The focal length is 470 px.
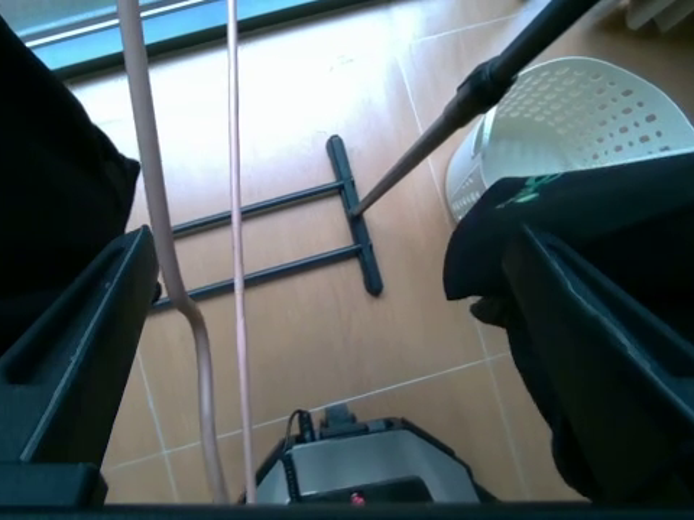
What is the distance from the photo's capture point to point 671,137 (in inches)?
39.94

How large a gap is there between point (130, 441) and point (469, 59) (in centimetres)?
127.6

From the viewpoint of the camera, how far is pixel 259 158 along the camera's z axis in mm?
1143

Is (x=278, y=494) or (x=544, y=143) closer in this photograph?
(x=278, y=494)

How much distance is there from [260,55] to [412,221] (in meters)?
0.558

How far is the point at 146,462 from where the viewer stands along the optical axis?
110.7 cm

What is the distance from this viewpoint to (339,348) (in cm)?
115.8

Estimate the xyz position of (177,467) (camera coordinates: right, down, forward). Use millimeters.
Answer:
(-418, 511, 1115)

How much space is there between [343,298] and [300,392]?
253mm

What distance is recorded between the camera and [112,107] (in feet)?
3.636

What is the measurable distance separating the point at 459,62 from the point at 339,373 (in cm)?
83.5

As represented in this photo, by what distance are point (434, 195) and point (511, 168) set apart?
0.716 feet

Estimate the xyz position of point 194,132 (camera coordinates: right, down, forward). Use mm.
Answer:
(-377, -315, 1128)

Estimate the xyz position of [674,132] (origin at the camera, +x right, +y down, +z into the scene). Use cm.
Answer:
(65.2, -25.7, 100.8)

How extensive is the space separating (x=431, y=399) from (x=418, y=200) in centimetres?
49.2

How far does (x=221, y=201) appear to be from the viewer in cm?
113.0

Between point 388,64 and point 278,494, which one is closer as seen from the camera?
point 278,494

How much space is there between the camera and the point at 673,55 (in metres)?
1.364

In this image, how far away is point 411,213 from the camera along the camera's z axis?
3.870ft

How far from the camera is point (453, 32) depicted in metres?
1.222

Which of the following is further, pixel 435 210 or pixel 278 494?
pixel 435 210
